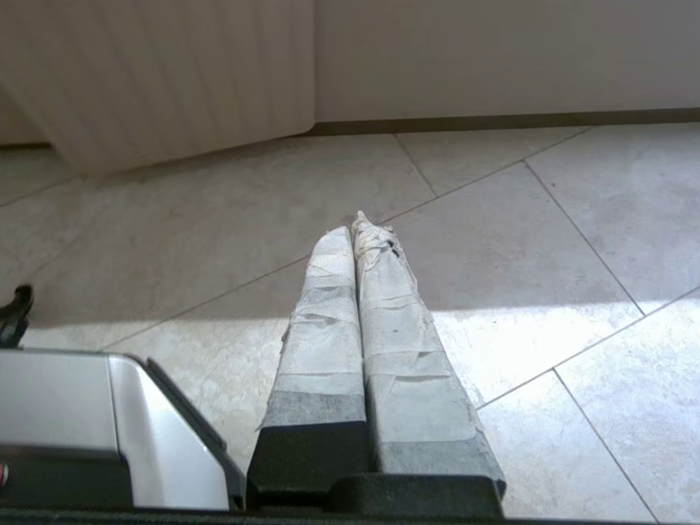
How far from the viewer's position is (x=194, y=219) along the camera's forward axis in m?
0.824

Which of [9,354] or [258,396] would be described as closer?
[9,354]

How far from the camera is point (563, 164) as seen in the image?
904 mm

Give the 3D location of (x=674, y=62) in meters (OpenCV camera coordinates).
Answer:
(0.529, -0.328, 0.801)

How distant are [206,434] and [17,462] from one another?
18.2 centimetres

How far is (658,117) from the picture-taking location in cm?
93.7

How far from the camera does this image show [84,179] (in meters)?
0.844

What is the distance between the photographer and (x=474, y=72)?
2.544 ft

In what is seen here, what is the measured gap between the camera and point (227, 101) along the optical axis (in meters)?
0.770

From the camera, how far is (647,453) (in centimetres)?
71.7

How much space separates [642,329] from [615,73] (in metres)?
0.426

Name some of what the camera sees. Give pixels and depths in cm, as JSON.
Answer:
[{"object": "floor tiles", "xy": [502, 240], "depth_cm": 84.4}]

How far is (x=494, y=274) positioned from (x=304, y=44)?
479 millimetres

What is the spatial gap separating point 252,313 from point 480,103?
0.542 metres

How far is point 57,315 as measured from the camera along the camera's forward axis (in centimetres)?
74.3

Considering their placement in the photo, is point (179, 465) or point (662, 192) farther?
point (662, 192)

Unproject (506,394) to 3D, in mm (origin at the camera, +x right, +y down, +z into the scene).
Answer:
(239, 203, 738)
